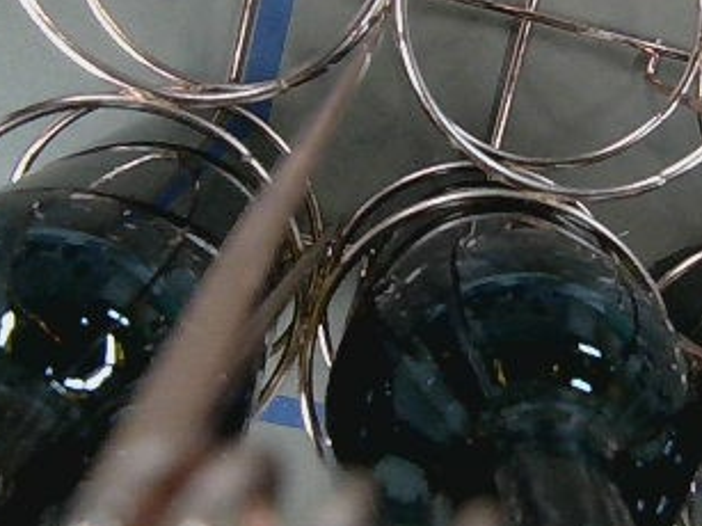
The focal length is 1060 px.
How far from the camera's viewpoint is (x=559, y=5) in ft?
1.105

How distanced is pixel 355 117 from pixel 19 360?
0.189m

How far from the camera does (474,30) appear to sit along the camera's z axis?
0.340 meters

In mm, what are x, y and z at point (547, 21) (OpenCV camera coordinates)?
(63, -78, 335)

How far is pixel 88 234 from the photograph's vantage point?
19.4 centimetres

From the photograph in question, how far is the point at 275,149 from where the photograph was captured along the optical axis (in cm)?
34.6

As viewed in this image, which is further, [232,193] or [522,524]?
[232,193]

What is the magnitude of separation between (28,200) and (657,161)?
8.45 inches

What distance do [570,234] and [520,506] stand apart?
70 mm

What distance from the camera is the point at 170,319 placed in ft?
0.640

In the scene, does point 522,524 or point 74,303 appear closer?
point 522,524

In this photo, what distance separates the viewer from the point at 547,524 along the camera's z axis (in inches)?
5.39

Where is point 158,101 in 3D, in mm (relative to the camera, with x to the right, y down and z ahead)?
(-48, -41, 274)

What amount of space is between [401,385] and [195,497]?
0.042 metres

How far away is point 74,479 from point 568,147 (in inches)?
8.81

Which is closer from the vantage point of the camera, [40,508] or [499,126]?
[40,508]

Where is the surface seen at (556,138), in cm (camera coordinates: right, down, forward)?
(6.8, -4.1, 34.6)

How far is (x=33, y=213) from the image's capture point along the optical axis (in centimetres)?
19.6

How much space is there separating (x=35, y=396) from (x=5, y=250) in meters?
0.031

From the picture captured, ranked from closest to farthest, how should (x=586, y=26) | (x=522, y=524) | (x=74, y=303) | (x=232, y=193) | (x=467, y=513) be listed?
(x=522, y=524) → (x=467, y=513) → (x=74, y=303) → (x=232, y=193) → (x=586, y=26)

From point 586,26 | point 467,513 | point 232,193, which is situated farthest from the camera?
point 586,26

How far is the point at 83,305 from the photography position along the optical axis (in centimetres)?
18.5

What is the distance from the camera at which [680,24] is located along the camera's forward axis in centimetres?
33.6
